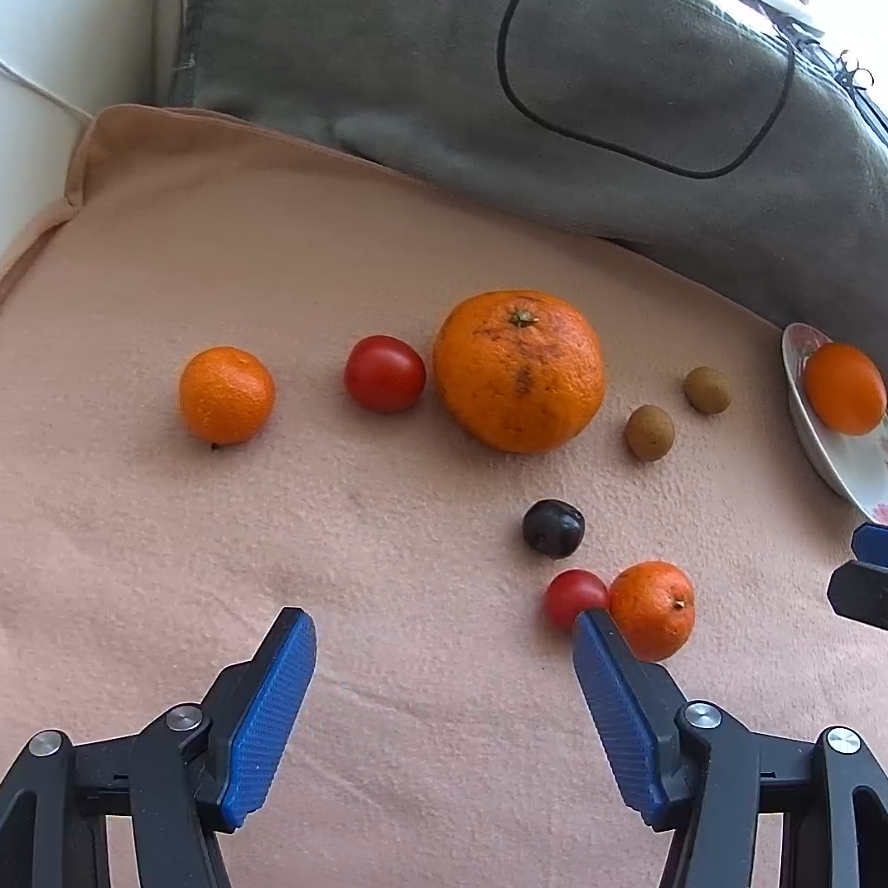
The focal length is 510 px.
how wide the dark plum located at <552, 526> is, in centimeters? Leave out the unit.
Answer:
2.5
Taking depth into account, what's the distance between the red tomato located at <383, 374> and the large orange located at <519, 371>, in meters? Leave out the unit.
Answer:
0.052
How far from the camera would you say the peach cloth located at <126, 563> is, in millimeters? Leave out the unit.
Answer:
149
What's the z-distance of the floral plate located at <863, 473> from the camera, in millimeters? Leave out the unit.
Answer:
306
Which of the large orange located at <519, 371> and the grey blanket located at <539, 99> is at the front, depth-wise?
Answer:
large orange
